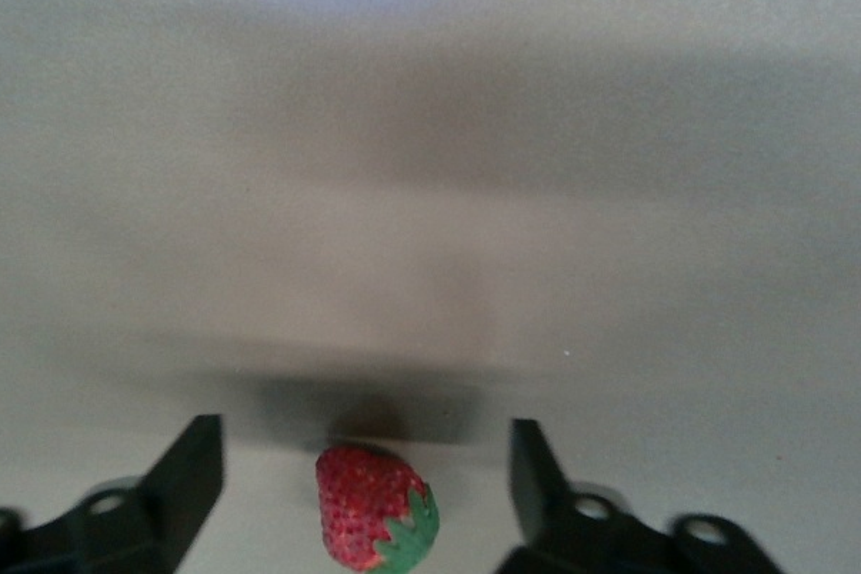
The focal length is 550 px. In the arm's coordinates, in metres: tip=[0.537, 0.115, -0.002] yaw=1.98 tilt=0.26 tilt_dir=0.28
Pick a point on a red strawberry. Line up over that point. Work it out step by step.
Red strawberry: at (380, 516)
Spot straight below the gripper: (371, 430)
Offset right in the image ≈ 0.004 m
Offset up in the image ≈ -0.011 m
Image right, in the arm's axes = (cos(yaw), sin(yaw)) = (cos(1.98), sin(1.98)) = (-0.398, 0.917)
Image up, in the arm's axes = (-sin(yaw), cos(yaw)) = (-0.917, -0.398)
Move = offset right · image right + offset up · image up = 0.004 · (-0.398, 0.917) + (-0.011) · (-0.917, -0.398) = (0.008, 0.008) m
Goal = tip + move = (0.537, 0.115) + (0.008, 0.008) = (0.545, 0.123) m
Length of the move = √(0.008² + 0.008²) = 0.011 m
Lined up before moving (within 0.02 m)? 0.011 < 0.02, so yes
